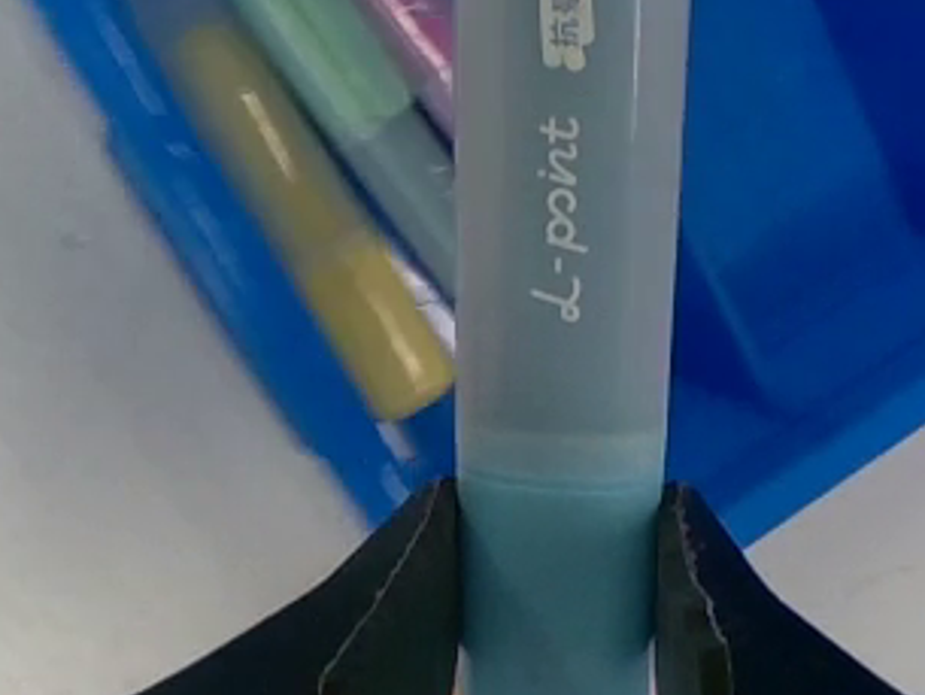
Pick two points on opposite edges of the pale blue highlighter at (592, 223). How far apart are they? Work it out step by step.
Actual size ≈ 2.3 cm
Edges: (459, 223), (677, 223)
Size in pixels = 677 − 459 = 218 px
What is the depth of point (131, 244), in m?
0.284
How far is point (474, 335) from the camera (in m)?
0.129
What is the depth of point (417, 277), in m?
0.287
